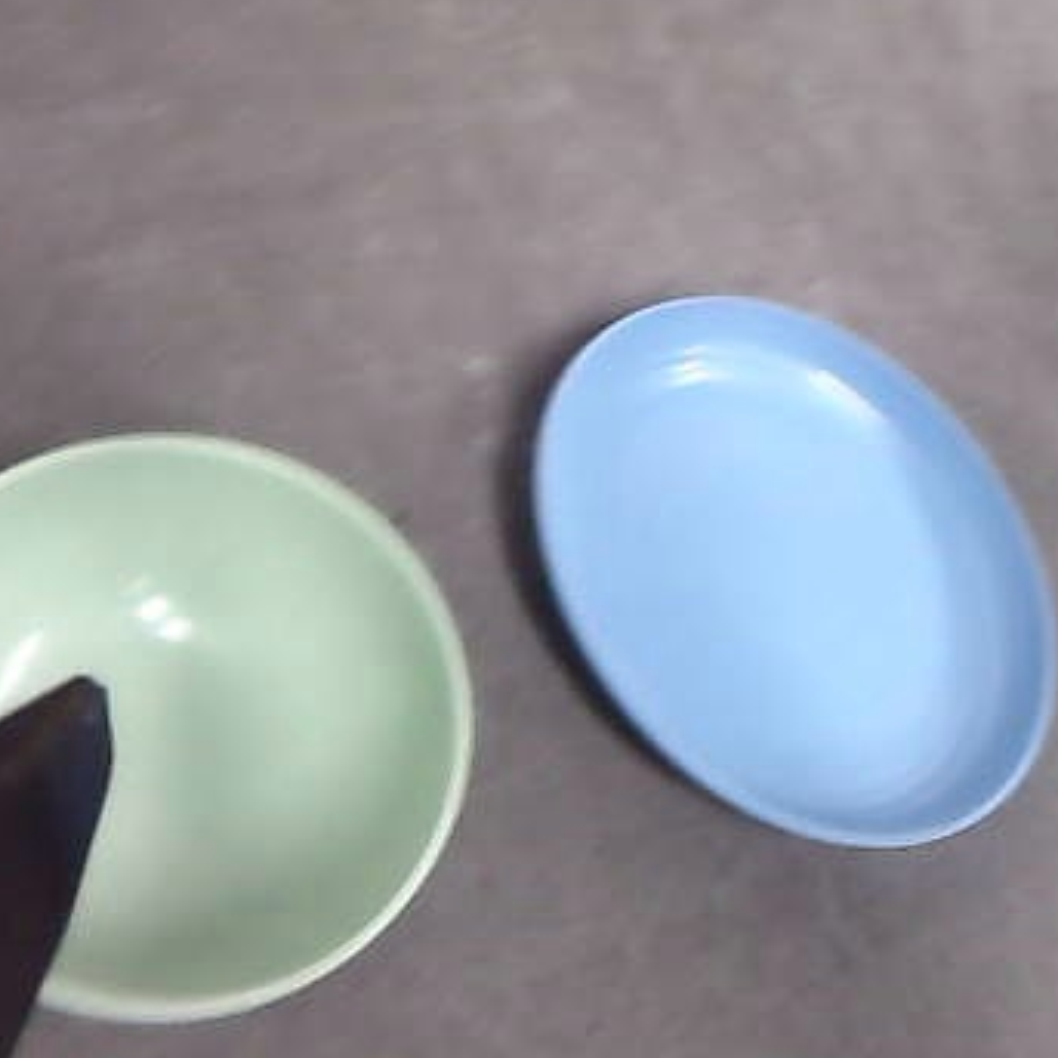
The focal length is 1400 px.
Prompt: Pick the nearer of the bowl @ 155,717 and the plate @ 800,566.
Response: the bowl

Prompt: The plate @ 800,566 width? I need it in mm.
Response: 199 millimetres

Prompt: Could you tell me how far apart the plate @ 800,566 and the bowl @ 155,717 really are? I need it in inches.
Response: 8.8 inches

